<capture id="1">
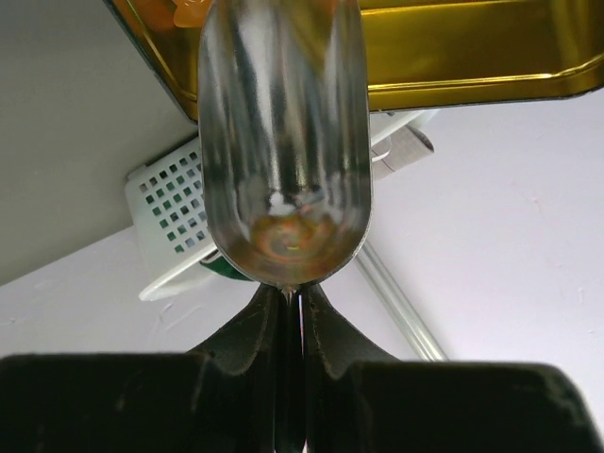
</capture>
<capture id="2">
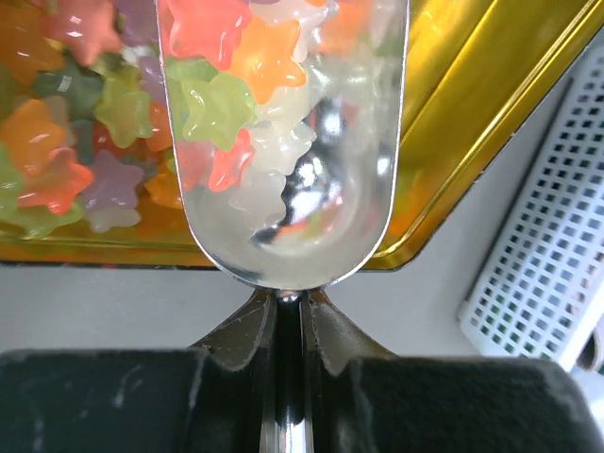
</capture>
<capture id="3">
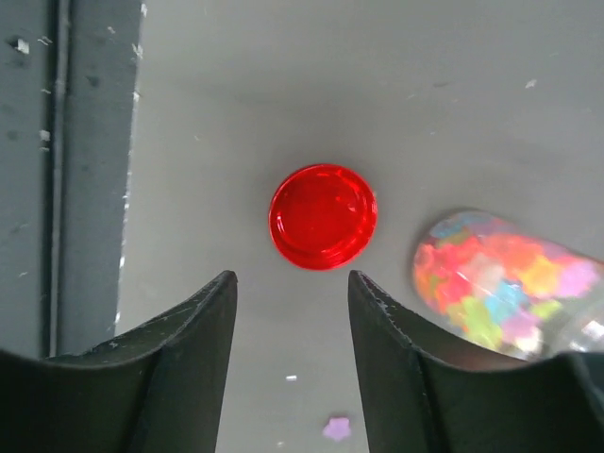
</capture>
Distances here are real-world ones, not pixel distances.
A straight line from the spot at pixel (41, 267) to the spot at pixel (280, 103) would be 162mm long.
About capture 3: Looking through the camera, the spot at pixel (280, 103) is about 202mm away.
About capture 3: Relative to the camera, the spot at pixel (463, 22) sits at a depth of 208mm.
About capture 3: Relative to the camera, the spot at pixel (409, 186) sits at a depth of 234mm.
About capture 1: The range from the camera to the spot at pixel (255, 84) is 109mm.
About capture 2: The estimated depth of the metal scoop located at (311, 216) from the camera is 105mm.
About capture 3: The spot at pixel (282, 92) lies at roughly 201mm from the camera.
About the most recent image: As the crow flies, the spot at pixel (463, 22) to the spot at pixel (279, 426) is 295mm.
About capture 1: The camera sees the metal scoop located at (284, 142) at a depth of 112mm.
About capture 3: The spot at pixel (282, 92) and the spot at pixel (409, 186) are 97mm apart.
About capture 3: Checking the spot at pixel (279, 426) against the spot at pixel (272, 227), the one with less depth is the spot at pixel (272, 227).
